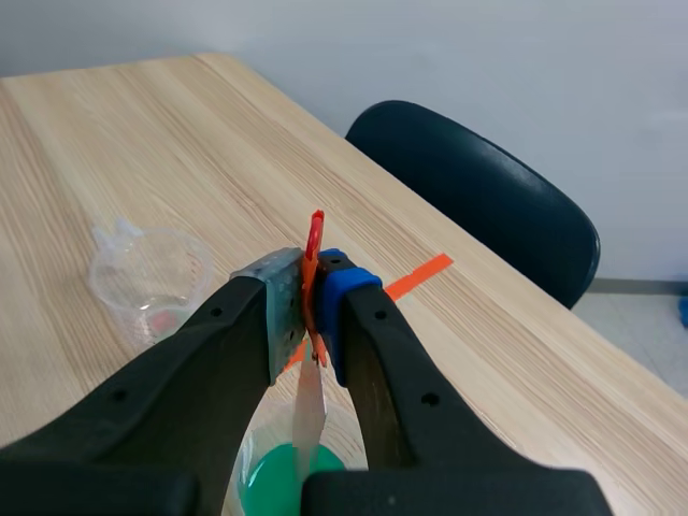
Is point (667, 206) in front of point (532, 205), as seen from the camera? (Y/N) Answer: N
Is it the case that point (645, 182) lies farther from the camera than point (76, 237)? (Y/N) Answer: Y
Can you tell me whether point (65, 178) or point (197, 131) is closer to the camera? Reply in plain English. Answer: Point (65, 178).
